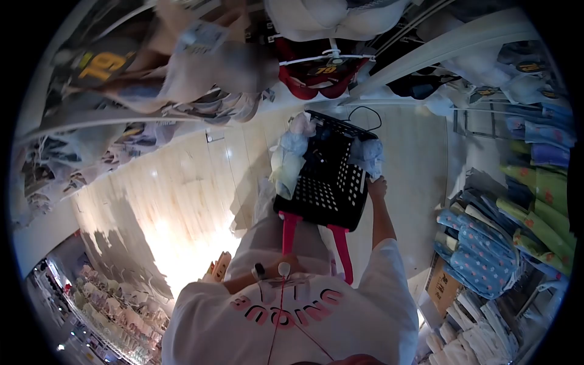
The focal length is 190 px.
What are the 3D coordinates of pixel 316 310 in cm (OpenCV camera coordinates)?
(3.6, 20.7, 27.0)

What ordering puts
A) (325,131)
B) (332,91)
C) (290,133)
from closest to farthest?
1. (332,91)
2. (290,133)
3. (325,131)

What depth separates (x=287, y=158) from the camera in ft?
2.453

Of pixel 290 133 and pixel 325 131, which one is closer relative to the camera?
pixel 290 133

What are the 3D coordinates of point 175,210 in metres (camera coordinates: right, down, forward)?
(-1.047, 0.188, 1.373)

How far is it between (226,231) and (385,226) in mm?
1306

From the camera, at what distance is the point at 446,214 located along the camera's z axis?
1.191 meters

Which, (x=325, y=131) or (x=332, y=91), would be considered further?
(x=325, y=131)

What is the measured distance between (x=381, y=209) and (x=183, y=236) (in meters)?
1.632

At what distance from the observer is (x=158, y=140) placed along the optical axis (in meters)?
0.533

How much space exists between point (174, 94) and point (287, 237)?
1.788 feet

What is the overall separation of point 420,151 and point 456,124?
426 mm

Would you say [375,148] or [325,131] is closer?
[375,148]

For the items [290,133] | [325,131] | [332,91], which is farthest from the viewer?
[325,131]

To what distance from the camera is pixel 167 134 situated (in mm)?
550

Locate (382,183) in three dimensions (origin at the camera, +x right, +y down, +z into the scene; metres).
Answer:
(0.331, -0.021, 0.664)

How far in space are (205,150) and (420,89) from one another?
53.28 inches

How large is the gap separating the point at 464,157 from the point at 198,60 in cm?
186.0

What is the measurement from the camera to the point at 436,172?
1313 millimetres

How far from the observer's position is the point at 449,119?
3.613 ft

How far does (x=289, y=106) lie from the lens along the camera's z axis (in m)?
0.853

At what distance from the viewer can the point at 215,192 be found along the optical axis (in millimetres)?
1345

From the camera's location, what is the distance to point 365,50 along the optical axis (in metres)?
0.477
